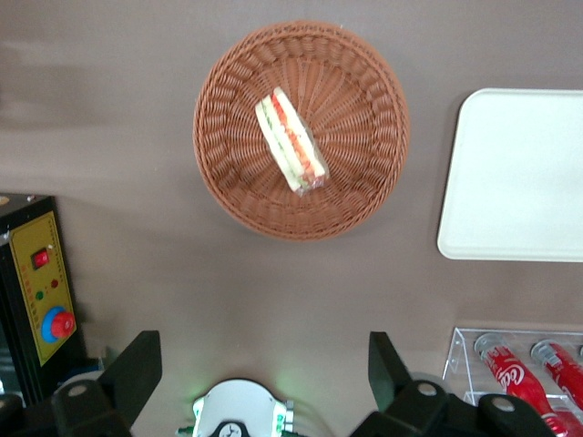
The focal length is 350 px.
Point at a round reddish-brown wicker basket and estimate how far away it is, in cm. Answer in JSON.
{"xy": [229, 181], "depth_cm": 52.7}
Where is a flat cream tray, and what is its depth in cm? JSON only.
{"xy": [515, 172], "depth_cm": 54.0}
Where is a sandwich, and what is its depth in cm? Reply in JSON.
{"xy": [292, 138], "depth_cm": 44.3}
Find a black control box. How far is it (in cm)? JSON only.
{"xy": [36, 292], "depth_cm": 53.4}
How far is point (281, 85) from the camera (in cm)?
49.4
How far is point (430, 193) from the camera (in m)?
0.557
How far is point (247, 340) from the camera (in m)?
0.668
